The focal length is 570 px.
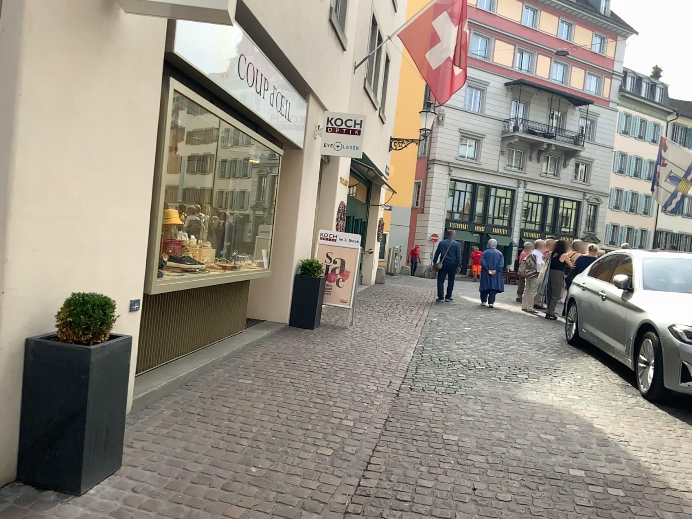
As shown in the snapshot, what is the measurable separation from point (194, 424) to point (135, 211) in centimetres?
140

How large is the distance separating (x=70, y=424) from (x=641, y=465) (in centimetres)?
333

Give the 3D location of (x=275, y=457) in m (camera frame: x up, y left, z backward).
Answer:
(-1.15, 0.38, -3.35)

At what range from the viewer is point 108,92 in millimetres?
3131

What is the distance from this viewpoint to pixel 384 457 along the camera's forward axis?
11.6ft

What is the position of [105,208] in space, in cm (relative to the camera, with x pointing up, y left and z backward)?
(29, 132, -322)

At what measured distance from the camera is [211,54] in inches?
181

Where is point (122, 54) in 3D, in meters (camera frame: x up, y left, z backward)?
(1.16, 1.23, -3.23)

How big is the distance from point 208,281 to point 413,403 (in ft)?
6.44

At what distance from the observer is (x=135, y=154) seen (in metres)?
3.47

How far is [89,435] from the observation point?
2.65 metres

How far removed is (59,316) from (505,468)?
2631 millimetres

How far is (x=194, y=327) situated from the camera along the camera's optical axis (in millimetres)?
4906

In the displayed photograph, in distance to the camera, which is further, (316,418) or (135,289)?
(316,418)

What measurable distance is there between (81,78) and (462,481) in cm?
295

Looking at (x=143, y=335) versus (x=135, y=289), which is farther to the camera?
(x=143, y=335)

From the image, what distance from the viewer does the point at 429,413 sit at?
446 cm

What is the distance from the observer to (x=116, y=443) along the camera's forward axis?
2.93 metres

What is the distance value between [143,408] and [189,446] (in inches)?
26.0

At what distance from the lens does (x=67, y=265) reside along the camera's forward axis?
2957mm
